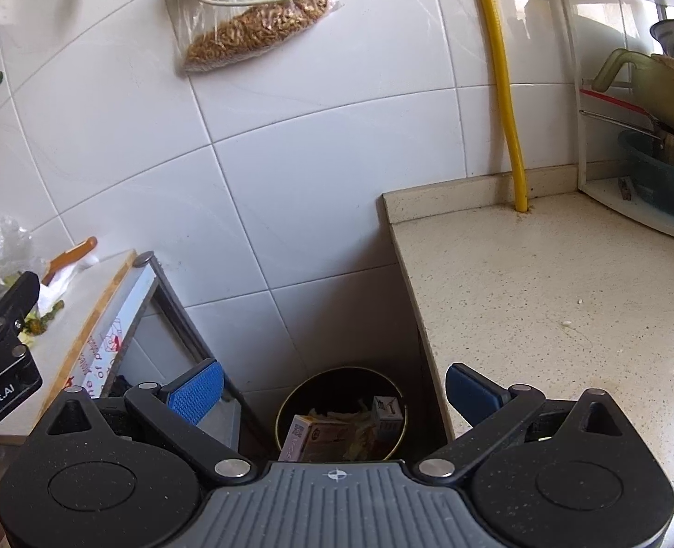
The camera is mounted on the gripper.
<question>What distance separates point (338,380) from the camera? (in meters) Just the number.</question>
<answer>0.576</answer>
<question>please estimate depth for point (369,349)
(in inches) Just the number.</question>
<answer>21.9</answer>
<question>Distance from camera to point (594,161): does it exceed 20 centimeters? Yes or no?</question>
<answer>Yes</answer>
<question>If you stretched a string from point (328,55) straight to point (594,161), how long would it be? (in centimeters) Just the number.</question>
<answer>39.2</answer>
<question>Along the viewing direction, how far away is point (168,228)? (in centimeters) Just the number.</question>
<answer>43.0</answer>
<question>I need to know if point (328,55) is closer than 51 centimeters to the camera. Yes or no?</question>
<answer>Yes</answer>
